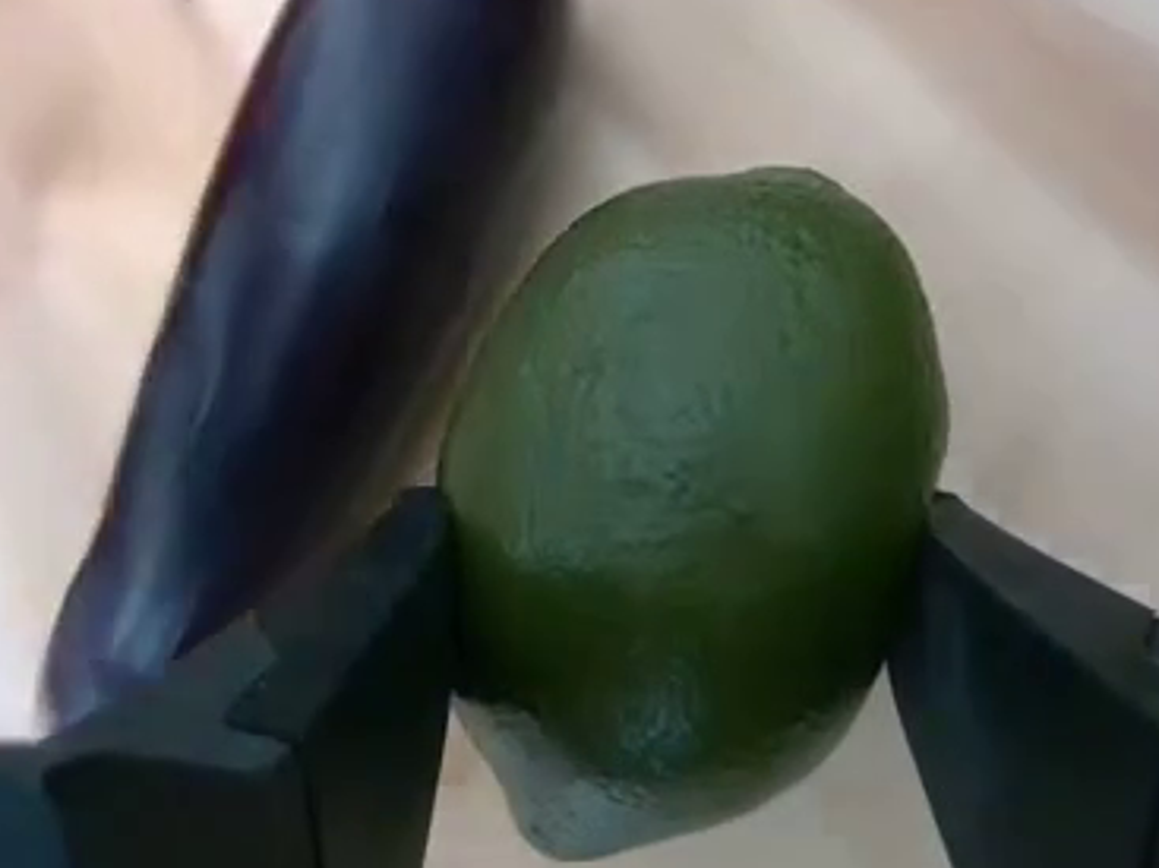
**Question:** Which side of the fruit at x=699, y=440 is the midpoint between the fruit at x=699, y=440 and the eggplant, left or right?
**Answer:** Left.

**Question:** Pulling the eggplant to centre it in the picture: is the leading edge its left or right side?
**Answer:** Right.

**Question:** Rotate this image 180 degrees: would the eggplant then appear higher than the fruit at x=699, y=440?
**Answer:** No.

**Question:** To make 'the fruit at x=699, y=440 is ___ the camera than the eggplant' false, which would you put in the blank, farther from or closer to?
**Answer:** Farther from.

